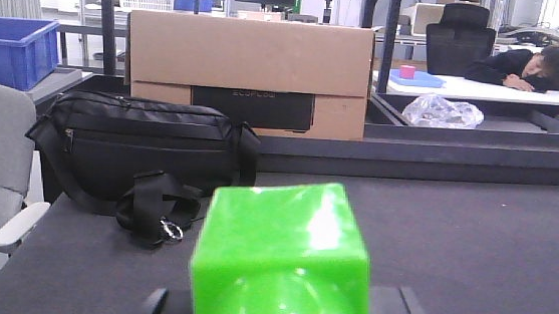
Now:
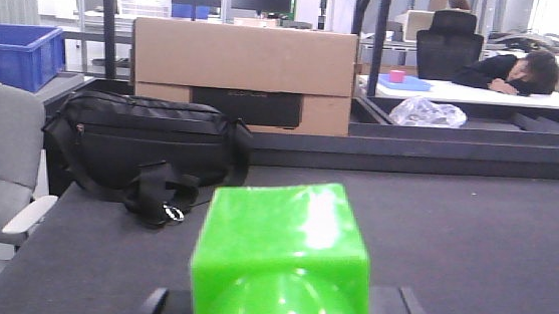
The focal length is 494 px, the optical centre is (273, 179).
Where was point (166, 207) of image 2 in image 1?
[163, 223]
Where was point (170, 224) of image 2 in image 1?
[167, 242]
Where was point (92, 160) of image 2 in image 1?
[83, 168]
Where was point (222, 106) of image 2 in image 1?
[226, 108]
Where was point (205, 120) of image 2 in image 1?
[207, 124]
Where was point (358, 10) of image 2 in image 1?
[369, 2]
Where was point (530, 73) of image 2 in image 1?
[546, 69]
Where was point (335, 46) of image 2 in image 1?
[349, 42]
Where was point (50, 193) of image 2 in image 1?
[44, 198]
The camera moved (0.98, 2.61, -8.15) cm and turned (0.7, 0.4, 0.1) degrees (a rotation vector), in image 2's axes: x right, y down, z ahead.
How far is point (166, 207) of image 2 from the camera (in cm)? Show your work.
Same point in image 1: (163, 223)
Lens distortion: small
With the camera's turn undone = (163, 223) rotated by (-0.7, -0.4, -0.1) degrees = (159, 229)
Shift in y = 229 − 207 = 22 px
Pixels from centre = 229 − 179 = 50 px
Depth = (focal length × move down − pixels from centre × move ahead) / shift = (494 × 2.61 − 50 × (-8.15)) / 22 = (1289.34 − (-407.5)) / 22 = 1696.84 / 22 = 77.1 cm
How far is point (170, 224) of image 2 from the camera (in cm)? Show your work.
Same point in image 1: (167, 242)
Lens distortion: small
With the camera's turn undone = (167, 242) rotated by (-0.7, -0.4, -0.1) degrees = (163, 248)
Shift in y = 248 − 224 = 24 px
Pixels from centre = 248 − 179 = 69 px
Depth = (focal length × move down − pixels from centre × move ahead) / shift = (494 × 2.61 − 69 × (-8.15)) / 24 = (1289.34 − (-562.35)) / 24 = 1851.69 / 24 = 77.2 cm
